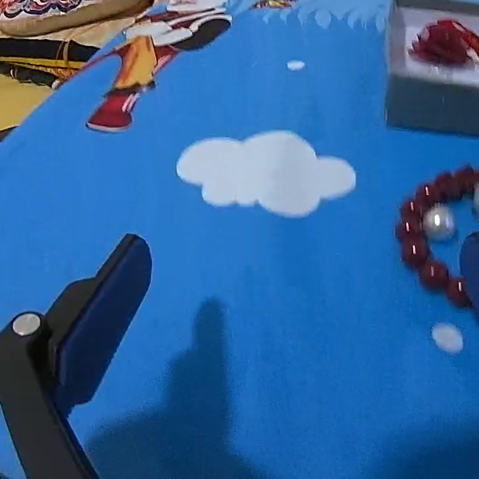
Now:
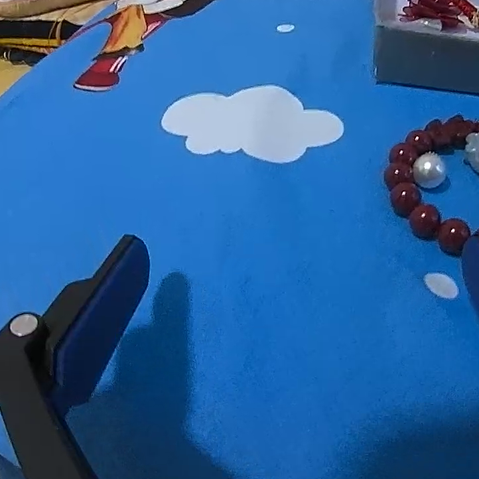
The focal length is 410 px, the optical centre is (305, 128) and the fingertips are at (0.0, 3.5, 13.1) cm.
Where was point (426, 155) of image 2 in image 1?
[436, 207]
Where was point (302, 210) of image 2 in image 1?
[318, 264]
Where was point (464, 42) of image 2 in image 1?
[473, 88]
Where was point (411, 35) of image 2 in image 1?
[422, 83]
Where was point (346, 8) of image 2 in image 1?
[355, 42]
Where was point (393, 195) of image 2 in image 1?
[403, 249]
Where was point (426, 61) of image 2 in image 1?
[436, 107]
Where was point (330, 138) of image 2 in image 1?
[343, 188]
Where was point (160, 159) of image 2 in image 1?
[177, 209]
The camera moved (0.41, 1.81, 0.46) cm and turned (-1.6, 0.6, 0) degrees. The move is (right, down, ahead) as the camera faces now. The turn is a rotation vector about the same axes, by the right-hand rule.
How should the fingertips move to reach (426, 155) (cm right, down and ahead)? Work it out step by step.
In image 1: (436, 207)
Lens distortion: too large to triangulate
Estimated depth ≈ 15.5 cm
Right of the camera = (x - centre x) · depth / focal length = (426 - 305) · 15.5 / 410 = 4.6 cm
Down from the camera = (y - centre y) · depth / focal length = (155 - 128) · 15.5 / 410 = 1.0 cm
From the fingertips = (right, down, depth) - fingertips = (4.6, 1.0, 15.5) - (0.0, 3.5, 13.1) = (4.6, -2.5, 2.4) cm
Between the fingers? no
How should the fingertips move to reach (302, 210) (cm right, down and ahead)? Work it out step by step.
In image 1: (318, 264)
Lens distortion: too large to triangulate
Estimated depth ≈ 14.8 cm
Right of the camera = (x - centre x) · depth / focal length = (302 - 305) · 14.8 / 410 = -0.1 cm
Down from the camera = (y - centre y) · depth / focal length = (210 - 128) · 14.8 / 410 = 3.0 cm
From the fingertips = (right, down, depth) - fingertips = (-0.1, 3.0, 14.8) - (0.0, 3.5, 13.1) = (-0.1, -0.5, 1.7) cm
Between the fingers? no
